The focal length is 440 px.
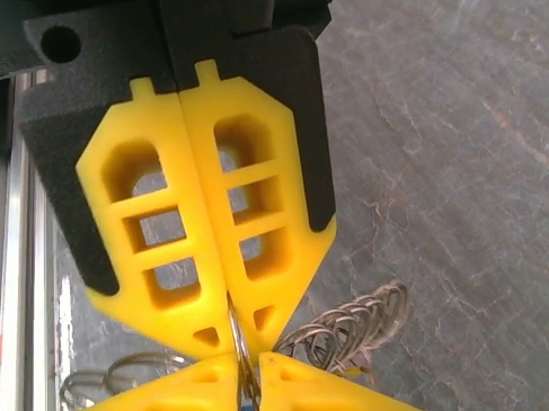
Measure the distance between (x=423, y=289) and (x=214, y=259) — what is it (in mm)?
263

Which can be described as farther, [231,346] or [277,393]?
[231,346]

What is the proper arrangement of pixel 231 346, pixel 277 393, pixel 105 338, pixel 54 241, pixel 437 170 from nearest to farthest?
pixel 277 393 < pixel 231 346 < pixel 105 338 < pixel 54 241 < pixel 437 170

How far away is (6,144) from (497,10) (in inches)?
20.39

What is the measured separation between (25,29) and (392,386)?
28.1cm

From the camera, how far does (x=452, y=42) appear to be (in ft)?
1.529

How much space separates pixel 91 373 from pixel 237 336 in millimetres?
215

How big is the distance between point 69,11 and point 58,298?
0.260 metres

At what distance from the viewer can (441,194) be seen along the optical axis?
363 mm

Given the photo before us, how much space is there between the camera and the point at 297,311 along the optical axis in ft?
0.988

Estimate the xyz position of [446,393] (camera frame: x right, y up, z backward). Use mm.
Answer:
(109, -119, -283)

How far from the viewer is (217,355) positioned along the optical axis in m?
0.088

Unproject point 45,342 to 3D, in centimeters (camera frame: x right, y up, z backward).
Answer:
(-14.8, -8.9, -27.5)

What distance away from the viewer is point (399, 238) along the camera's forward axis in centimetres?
33.8

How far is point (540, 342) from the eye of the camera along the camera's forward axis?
0.306m

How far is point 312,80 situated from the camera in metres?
0.085

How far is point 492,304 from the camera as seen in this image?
31.8 centimetres

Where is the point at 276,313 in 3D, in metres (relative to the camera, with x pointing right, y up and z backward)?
(0.000, -0.024, -0.097)

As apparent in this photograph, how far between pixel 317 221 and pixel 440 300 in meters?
0.253

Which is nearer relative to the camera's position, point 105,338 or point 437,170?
point 105,338

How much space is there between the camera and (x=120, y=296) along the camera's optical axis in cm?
8.4

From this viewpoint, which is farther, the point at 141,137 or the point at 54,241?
the point at 54,241

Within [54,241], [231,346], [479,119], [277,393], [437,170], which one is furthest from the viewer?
[479,119]
